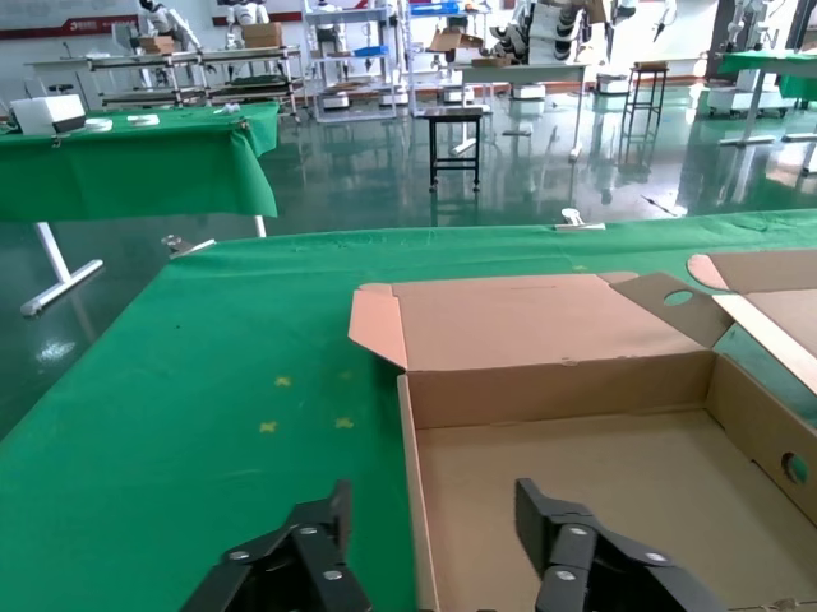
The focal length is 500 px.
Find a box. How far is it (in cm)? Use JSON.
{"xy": [262, 35], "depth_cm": 441.0}
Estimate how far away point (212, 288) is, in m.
0.661
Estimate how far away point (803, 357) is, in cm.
32.6
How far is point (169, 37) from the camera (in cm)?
422.3
